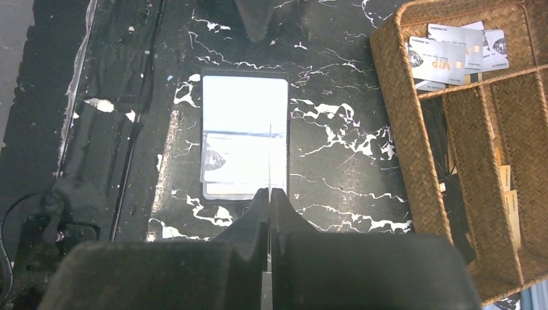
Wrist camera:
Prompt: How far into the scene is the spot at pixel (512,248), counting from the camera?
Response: 32.7 cm

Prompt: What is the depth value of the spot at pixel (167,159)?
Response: 31.6 cm

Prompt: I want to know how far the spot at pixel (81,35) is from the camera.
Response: 29.7 cm

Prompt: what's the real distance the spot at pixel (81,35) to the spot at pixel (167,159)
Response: 16.0 cm

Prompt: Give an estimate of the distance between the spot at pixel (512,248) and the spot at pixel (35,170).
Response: 54.1 cm

